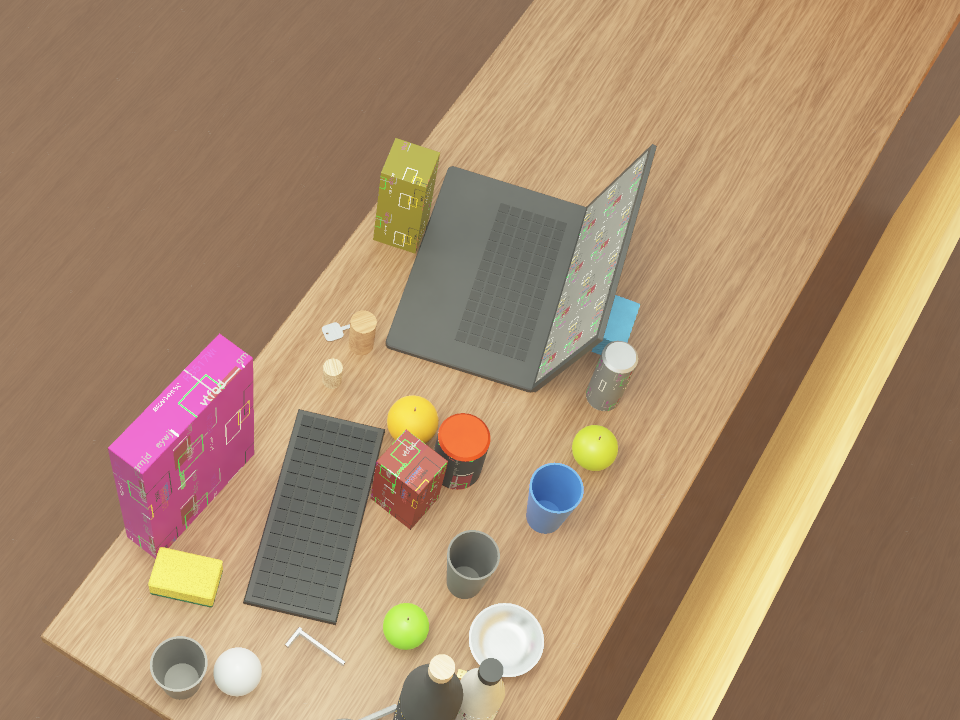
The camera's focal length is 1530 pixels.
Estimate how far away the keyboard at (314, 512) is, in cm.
226.1
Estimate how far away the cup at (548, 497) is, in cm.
222.8
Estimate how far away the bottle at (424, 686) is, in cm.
187.3
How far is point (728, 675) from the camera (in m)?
1.647
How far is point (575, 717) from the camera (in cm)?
284.7
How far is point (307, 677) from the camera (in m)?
2.055
